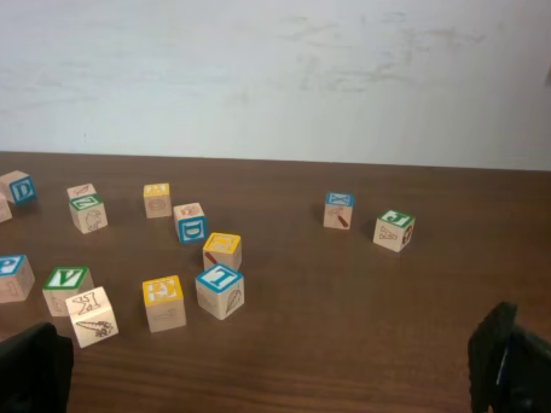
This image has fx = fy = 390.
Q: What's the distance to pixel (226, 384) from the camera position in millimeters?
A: 281 millimetres
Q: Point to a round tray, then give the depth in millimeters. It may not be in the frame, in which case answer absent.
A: absent
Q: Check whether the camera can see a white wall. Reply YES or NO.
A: YES
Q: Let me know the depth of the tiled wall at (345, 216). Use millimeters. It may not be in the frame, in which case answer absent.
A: absent
